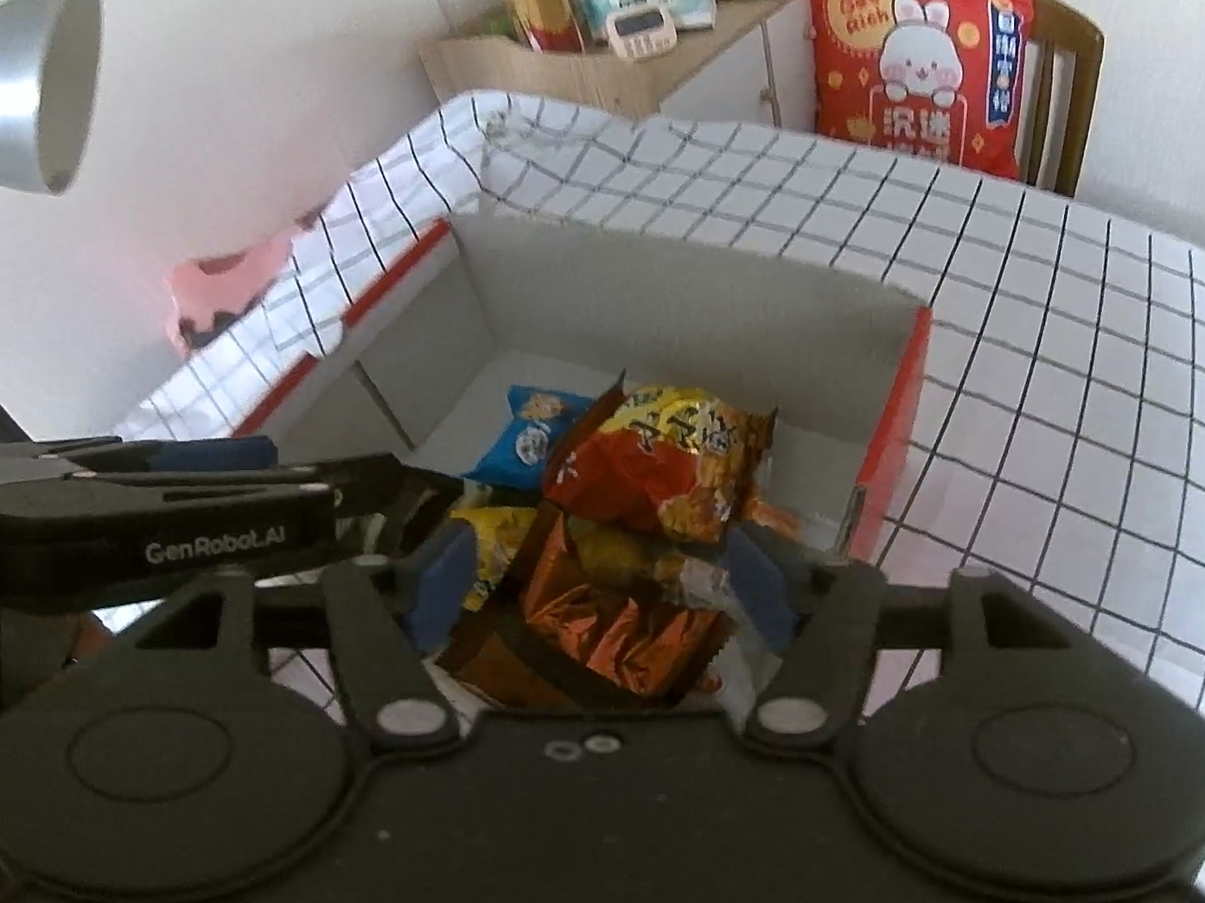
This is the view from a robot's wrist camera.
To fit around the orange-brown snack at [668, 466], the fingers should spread 3 inches.
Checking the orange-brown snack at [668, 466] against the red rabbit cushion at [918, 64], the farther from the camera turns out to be the red rabbit cushion.
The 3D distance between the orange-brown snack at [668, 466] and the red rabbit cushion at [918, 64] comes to 32 inches.
